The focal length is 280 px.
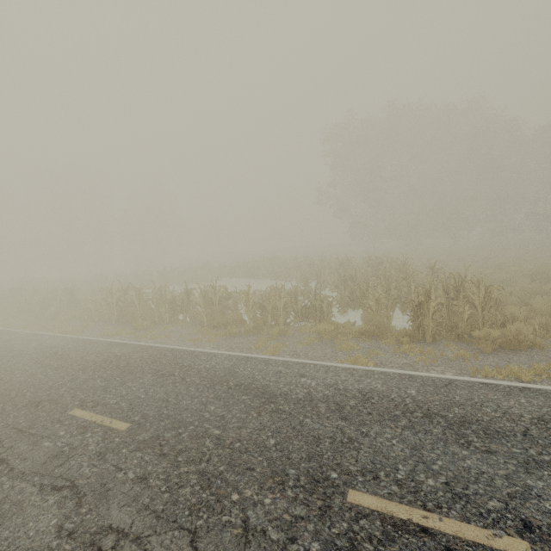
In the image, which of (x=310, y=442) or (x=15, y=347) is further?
(x=15, y=347)

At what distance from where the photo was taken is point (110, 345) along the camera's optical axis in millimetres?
10180

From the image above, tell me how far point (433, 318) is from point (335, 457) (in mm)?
6118

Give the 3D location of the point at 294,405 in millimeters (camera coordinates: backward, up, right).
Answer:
(-5387, -2550, 362)

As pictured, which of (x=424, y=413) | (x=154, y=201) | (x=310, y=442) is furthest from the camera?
(x=154, y=201)

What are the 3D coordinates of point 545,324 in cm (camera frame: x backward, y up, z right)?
(-810, -143, 794)

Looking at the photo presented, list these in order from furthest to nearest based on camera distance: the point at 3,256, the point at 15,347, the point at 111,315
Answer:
the point at 3,256, the point at 111,315, the point at 15,347

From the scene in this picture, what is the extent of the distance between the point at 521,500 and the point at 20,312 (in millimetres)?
25701

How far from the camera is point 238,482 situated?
3.78 m

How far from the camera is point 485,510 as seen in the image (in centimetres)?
310

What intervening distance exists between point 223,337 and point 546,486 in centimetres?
887

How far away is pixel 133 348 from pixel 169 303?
3.91 meters

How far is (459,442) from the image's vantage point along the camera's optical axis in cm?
409

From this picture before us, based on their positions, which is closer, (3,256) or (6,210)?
(6,210)

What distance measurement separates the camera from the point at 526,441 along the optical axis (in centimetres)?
402

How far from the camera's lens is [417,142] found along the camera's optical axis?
107 feet

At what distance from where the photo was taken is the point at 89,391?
22.1 ft

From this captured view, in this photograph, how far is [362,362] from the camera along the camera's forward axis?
281 inches

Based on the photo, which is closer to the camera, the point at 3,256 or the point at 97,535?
the point at 97,535

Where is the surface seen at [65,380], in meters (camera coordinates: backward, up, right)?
(-7.43, -2.85, -5.66)
